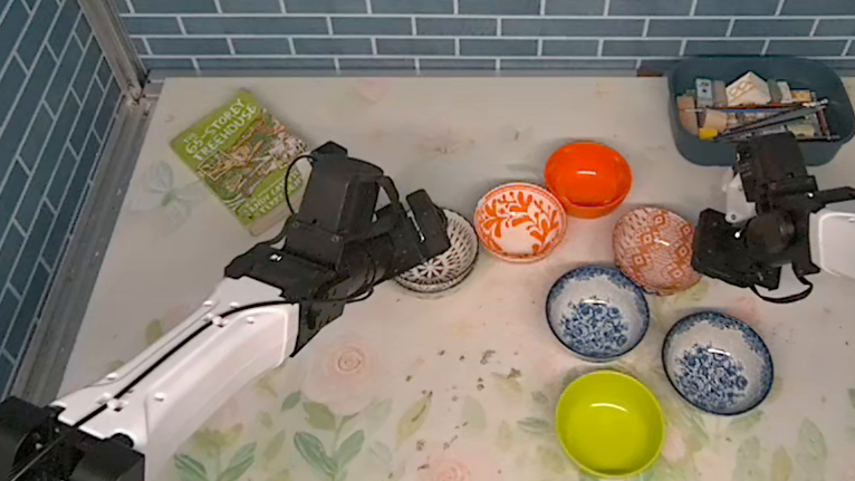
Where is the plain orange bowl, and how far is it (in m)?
(586, 179), 1.086 m
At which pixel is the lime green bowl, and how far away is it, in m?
(613, 424), 0.893 m
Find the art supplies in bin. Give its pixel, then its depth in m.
(749, 106), 1.167 m
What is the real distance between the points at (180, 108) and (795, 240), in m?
0.87
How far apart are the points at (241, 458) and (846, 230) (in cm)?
64.7
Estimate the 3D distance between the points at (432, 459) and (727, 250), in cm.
38.4
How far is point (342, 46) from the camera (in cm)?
123.4
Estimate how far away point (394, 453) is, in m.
0.88
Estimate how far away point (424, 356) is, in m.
0.95
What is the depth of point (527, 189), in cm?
102.6
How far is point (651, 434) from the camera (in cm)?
87.2
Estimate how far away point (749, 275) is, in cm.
86.5
